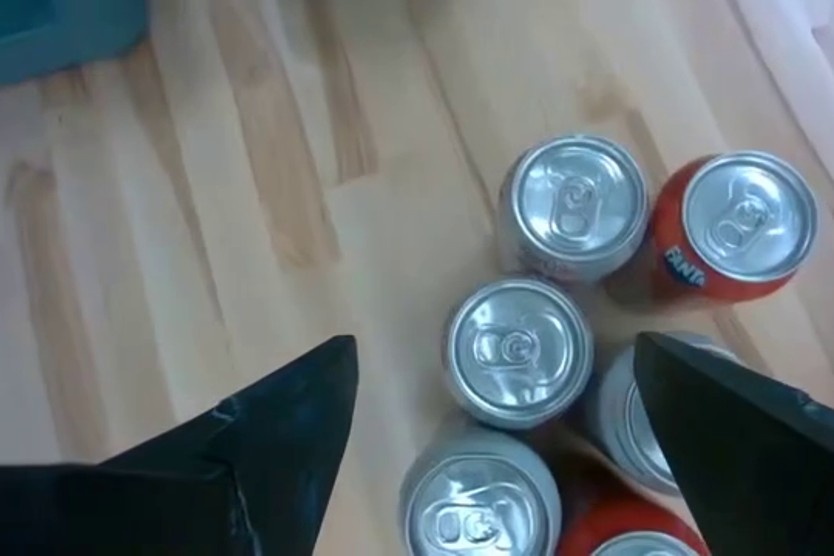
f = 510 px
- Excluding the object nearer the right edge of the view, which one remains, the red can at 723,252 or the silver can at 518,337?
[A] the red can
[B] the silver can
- B
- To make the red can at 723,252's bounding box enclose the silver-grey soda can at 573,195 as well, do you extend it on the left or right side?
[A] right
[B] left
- B
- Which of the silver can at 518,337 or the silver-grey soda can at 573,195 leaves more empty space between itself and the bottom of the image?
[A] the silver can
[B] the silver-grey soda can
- B
